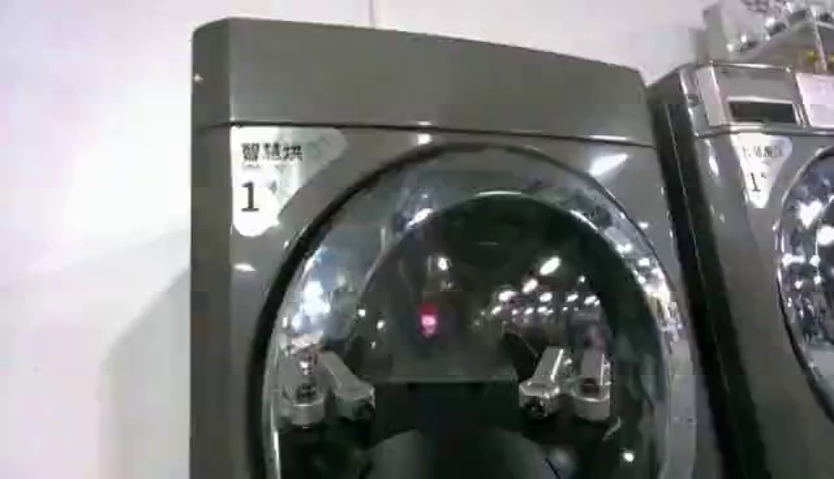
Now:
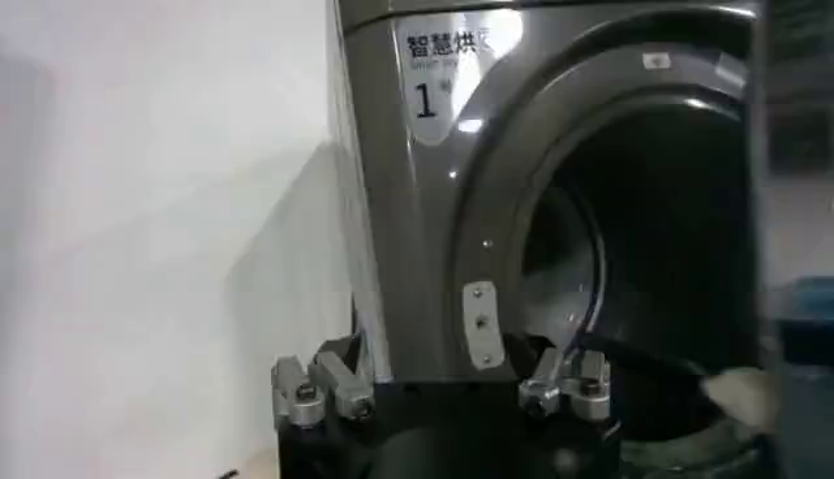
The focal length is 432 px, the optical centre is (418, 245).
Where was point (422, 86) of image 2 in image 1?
[249, 184]
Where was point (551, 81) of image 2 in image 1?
[368, 190]
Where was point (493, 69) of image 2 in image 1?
[314, 176]
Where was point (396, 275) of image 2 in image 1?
[204, 352]
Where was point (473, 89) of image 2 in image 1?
[295, 191]
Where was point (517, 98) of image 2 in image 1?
[336, 202]
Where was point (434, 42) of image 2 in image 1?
[265, 149]
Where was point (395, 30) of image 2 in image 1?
[232, 136]
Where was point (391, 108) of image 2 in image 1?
[219, 201]
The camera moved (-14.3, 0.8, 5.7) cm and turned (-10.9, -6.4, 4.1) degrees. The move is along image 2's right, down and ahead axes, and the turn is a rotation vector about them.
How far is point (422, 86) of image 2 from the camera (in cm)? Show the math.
Match in image 1: (249, 184)
Lens distortion: small
Corrected for the turn = (249, 184) rotated by (10.9, 6.4, -4.1) degrees = (290, 112)
Disparity in x = 290 - 422 = -132 px
Pixels from centre = 290 - 418 = -128 px
Depth = (focal length * move right - pixels from centre * move ahead) / disparity = (432 * (-14.3) - (-128) * 5.7) / (-132) = (-6177.6 - (-729.6)) / (-132) = -5448 / (-132) = 41.3 cm
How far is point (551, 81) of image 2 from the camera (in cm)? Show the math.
Match in image 1: (368, 190)
Lens distortion: small
Corrected for the turn = (368, 190) rotated by (10.9, 6.4, -4.1) degrees = (409, 106)
Disparity in x = 409 - 551 = -142 px
Pixels from centre = 409 - 418 = -9 px
Depth = (focal length * move right - pixels from centre * move ahead) / disparity = (432 * (-14.3) - (-9) * 5.7) / (-142) = (-6177.6 - (-51.3)) / (-142) = -6126.3 / (-142) = 43.1 cm
